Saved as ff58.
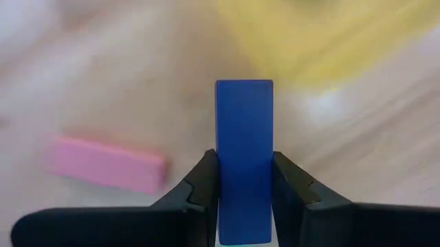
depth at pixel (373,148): 15 cm.
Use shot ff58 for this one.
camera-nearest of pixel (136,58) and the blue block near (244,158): The blue block near (244,158).
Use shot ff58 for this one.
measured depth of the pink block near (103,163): 16 cm.
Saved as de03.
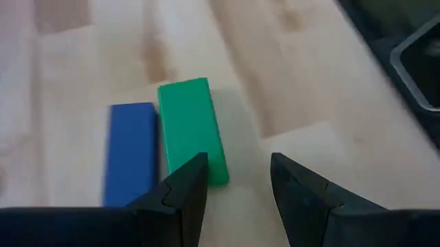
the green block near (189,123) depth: 12 cm.
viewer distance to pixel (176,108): 12 cm.
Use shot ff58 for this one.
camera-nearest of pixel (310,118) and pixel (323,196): Pixel (323,196).
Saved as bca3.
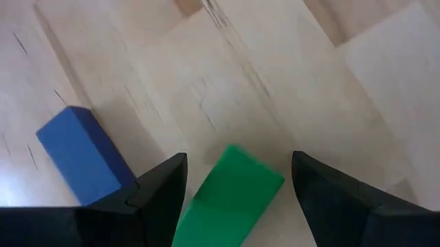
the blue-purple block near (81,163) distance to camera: 11 cm.
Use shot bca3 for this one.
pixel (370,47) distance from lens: 10 cm.
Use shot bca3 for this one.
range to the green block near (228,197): 9 cm.
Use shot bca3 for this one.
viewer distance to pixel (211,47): 11 cm.
